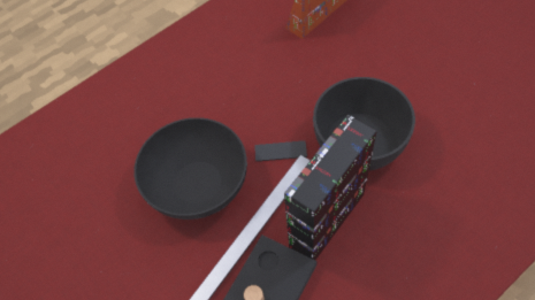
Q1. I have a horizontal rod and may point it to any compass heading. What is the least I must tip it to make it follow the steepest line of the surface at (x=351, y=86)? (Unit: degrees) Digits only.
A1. 84

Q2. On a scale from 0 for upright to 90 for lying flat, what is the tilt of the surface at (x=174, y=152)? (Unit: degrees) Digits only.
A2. 51

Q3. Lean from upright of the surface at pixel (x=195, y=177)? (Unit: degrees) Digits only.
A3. 90

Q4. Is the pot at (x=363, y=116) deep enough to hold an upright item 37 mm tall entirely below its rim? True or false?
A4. true

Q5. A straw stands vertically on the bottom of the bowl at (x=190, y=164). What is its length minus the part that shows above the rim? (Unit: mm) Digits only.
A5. 49

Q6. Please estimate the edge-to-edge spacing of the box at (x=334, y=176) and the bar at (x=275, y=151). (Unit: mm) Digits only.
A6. 59

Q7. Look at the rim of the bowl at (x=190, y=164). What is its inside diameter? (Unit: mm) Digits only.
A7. 141

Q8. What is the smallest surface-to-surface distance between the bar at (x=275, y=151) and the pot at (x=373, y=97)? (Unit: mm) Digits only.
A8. 23

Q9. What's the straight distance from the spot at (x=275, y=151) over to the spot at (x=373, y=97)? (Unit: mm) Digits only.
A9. 158

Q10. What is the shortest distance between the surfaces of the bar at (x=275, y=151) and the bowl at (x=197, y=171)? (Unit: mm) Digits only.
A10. 29

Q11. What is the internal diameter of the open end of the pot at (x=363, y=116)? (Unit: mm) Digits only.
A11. 126

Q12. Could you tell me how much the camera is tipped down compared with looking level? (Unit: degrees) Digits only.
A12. 58

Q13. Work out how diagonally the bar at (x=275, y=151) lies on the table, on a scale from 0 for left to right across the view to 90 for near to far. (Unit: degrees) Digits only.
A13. 3

